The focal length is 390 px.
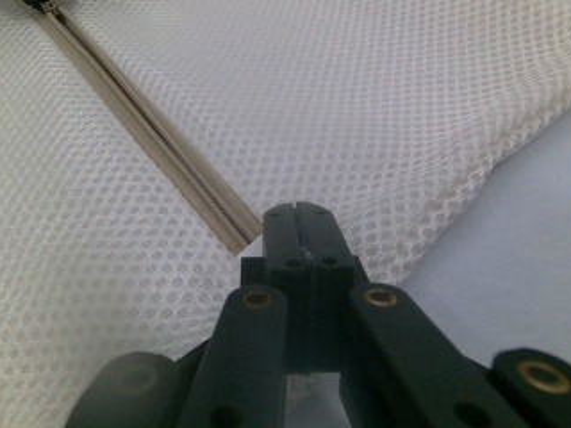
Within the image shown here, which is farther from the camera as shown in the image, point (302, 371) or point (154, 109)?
point (154, 109)

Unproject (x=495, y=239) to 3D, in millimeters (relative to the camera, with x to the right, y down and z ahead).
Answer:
(70, 9, 134)

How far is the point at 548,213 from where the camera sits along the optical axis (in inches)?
5.51

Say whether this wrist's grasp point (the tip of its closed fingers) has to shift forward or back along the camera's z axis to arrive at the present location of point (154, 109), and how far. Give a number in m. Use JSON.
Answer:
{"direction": "forward", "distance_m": 0.046}

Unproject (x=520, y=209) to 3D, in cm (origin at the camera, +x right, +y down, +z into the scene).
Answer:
(8.2, -0.2, 14.1)

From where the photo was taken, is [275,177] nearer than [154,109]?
Yes

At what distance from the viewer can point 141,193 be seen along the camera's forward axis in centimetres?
11.3

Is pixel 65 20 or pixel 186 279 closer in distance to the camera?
pixel 186 279

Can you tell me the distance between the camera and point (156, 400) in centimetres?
4.7

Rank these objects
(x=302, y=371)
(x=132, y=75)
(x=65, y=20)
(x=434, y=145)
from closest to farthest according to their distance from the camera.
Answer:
(x=302, y=371), (x=434, y=145), (x=132, y=75), (x=65, y=20)

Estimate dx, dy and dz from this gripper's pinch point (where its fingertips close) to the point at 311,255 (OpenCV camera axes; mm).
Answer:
(4, 2, -34)

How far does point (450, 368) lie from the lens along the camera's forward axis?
52mm

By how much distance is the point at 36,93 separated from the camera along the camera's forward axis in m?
0.17

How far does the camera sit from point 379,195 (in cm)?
10.8

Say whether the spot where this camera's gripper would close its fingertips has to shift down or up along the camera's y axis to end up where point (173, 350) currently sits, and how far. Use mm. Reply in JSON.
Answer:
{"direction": "down", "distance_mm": 25}

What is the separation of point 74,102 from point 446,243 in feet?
0.52

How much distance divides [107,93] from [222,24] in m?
0.08

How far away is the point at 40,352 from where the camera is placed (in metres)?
0.09

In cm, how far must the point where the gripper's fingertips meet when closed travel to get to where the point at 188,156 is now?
4.9

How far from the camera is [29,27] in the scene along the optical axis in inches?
7.87

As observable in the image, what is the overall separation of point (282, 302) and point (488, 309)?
0.279 feet

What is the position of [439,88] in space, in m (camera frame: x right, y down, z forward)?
(0.065, -0.053, 0.168)

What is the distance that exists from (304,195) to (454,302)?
58mm

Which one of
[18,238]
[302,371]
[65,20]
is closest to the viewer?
[302,371]

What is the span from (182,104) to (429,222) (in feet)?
0.36

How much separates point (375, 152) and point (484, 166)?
0.03m

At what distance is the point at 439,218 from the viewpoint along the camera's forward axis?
0.10 metres
